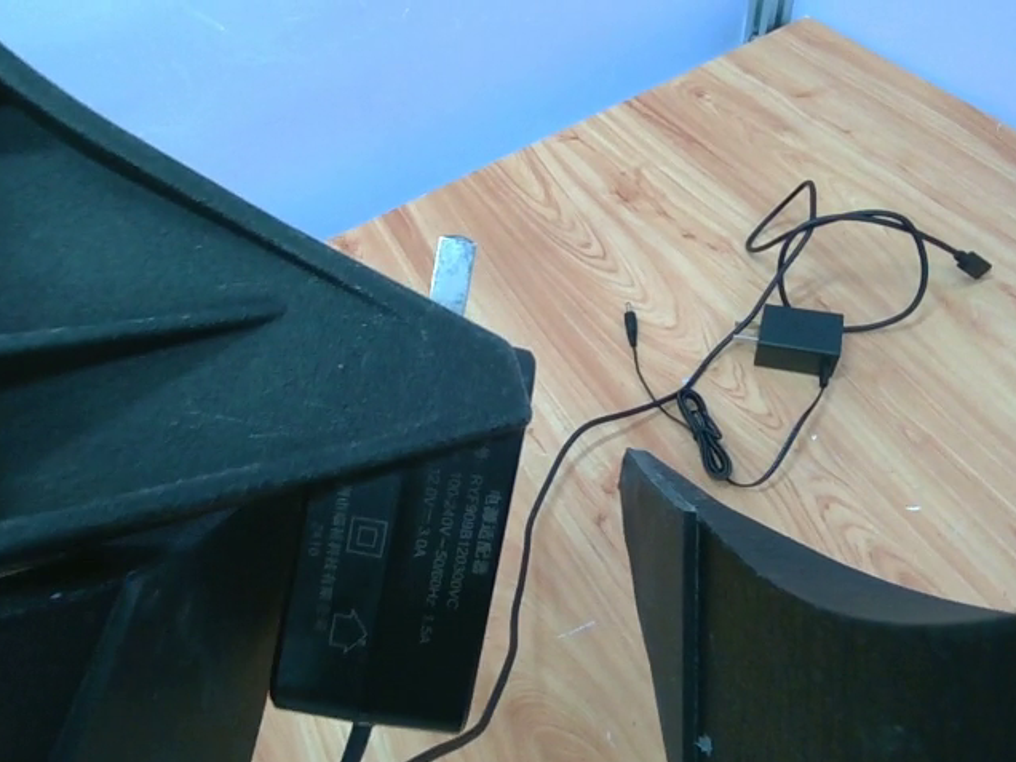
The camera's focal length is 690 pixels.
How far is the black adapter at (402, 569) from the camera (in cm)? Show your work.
Physical span ~ 2.9 cm
Opposite edges: (301, 550), (492, 587)
Span in the image = sqrt((492 - 301)**2 + (587 - 550)**2) = 195 px
Depth = focal length * physical span / span in the image = 690 * 2.9 / 195 = 10.3 cm
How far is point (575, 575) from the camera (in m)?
0.393
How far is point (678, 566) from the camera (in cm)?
10.7
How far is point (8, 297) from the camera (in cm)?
8.6
